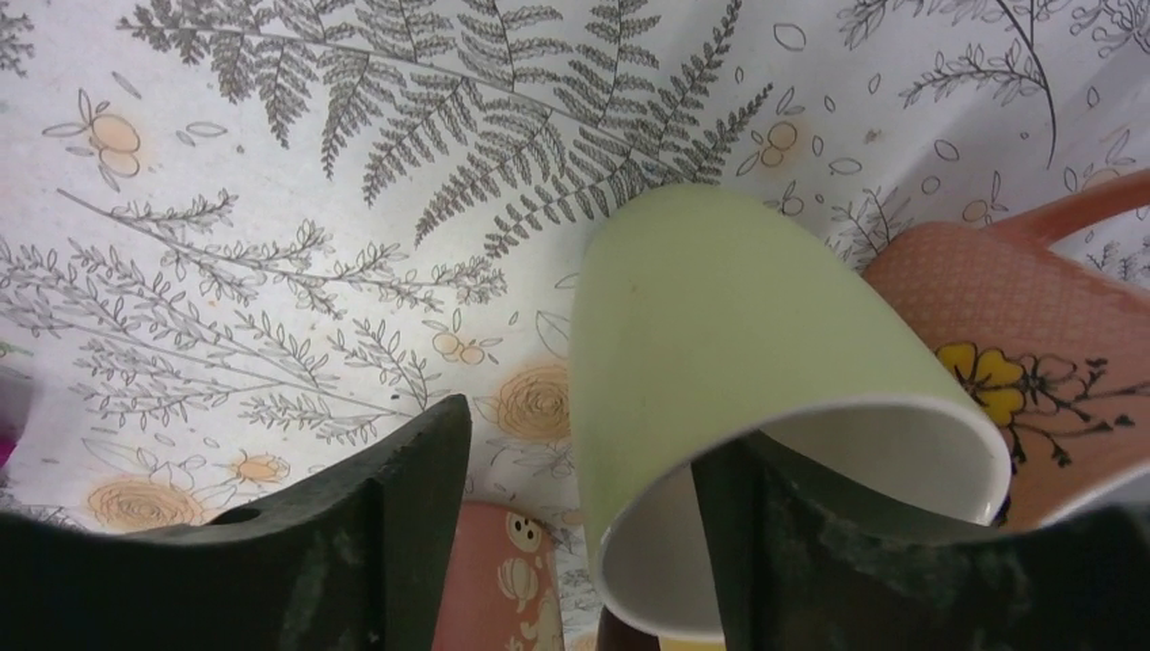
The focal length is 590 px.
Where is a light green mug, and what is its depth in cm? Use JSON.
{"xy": [732, 339], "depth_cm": 10.6}
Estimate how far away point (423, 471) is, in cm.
10.8
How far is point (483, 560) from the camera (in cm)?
23.2
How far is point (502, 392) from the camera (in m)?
0.219
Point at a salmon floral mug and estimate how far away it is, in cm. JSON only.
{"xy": [1004, 312], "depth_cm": 14.6}
